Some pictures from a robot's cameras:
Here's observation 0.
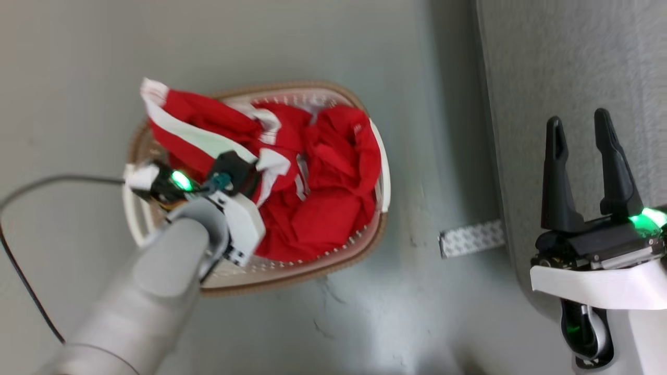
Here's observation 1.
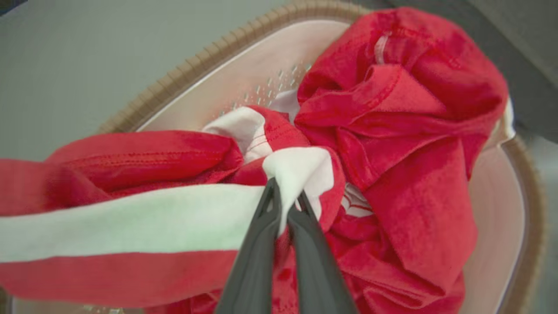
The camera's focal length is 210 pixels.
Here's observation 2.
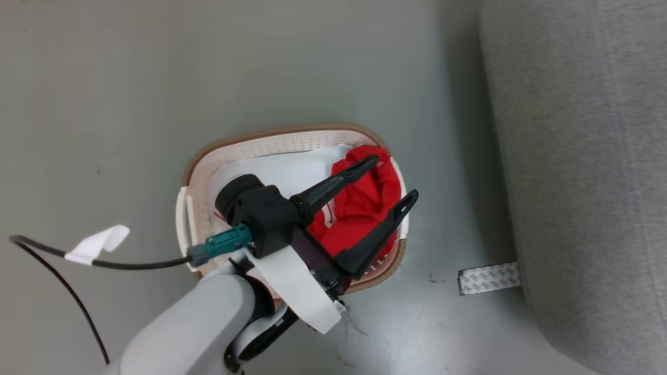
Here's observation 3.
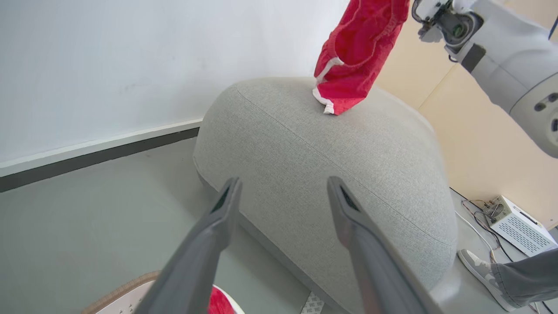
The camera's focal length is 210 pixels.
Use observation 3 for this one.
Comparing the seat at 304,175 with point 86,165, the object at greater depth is point 86,165.
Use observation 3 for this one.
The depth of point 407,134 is 54.7 centimetres.
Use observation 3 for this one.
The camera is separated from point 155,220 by 49.6 centimetres.
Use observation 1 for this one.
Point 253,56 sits 16.0 centimetres from the camera.
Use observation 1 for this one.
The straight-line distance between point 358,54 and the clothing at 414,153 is 7.8 centimetres.
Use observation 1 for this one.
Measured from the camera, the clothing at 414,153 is 14.0 centimetres away.
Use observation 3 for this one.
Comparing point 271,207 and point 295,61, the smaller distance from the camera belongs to point 271,207.
